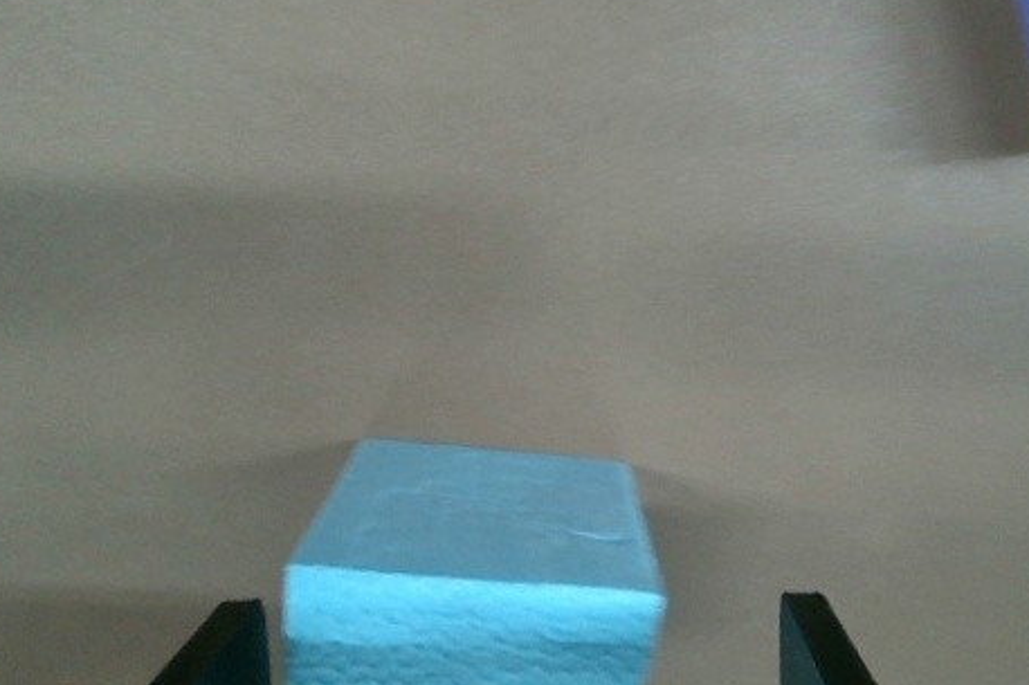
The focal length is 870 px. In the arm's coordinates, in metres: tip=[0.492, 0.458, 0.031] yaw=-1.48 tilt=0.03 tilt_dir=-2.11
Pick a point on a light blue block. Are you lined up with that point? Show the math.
Light blue block: at (475, 600)
Spot straight below the gripper: (525, 612)
Error right in the image: about -0.005 m
Error up in the image: about 0.021 m
Image right, in the arm's axes = (cos(yaw), sin(yaw)) = (cos(-1.48), sin(-1.48)) = (0.091, -0.996)
Image up, in the arm's axes = (-sin(yaw), cos(yaw)) = (0.996, 0.091)
Move = error right * image right + error up * image up = -0.005 * (0.091, -0.996) + 0.021 * (0.996, 0.091) = (0.020, 0.007) m
Goal = tip + move = (0.492, 0.458) + (0.020, 0.007) = (0.512, 0.465) m
Distance to move = sqrt(0.020^2 + 0.007^2) = 0.021 m
Lined up (within 0.02 m)? 0.021 >= 0.02, so no
